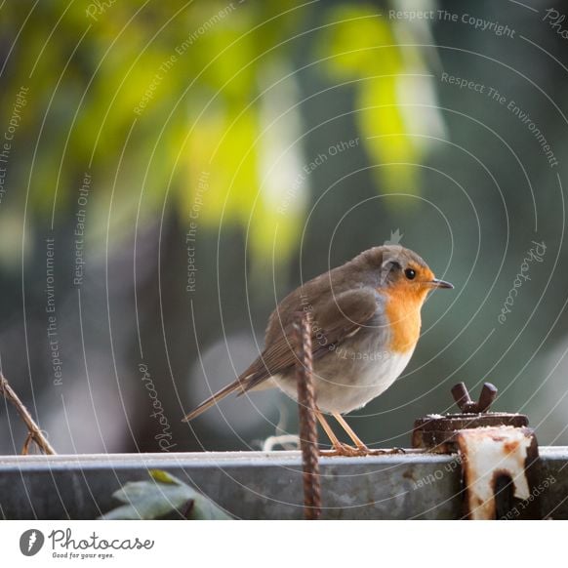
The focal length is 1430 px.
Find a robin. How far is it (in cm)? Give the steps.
Position in the image: (345, 335)
Endpoints: (185, 421), (426, 264)
Size in pixels = sqrt((426 - 185)**2 + (421 - 264)**2) = 288 px
Physical size ~ 13.5 cm
Depth = focal length * physical size / size in pixels = 1430 * 13.5 / 288 = 67.0 cm
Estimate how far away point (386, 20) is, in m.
0.591
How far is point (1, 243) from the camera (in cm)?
58.8
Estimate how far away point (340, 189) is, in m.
0.601
